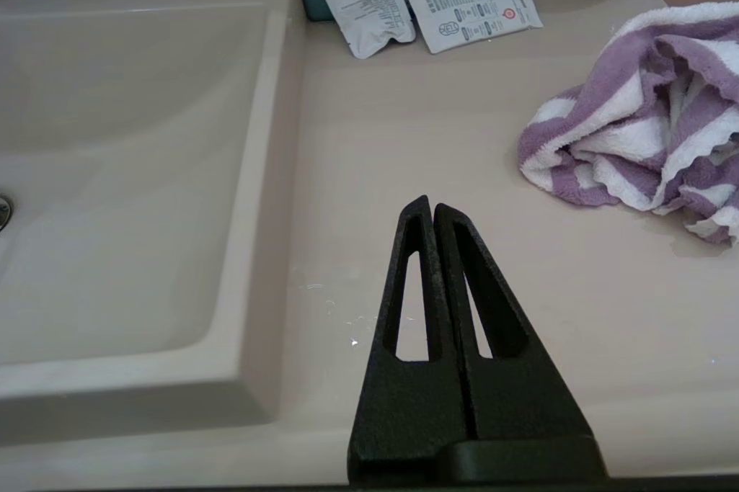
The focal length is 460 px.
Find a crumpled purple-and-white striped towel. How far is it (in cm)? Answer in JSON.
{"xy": [689, 111], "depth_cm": 27.9}
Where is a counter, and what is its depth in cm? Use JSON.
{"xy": [444, 153], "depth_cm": 33.2}
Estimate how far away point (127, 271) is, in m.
0.318
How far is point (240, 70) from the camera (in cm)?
38.1
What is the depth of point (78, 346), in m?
0.287
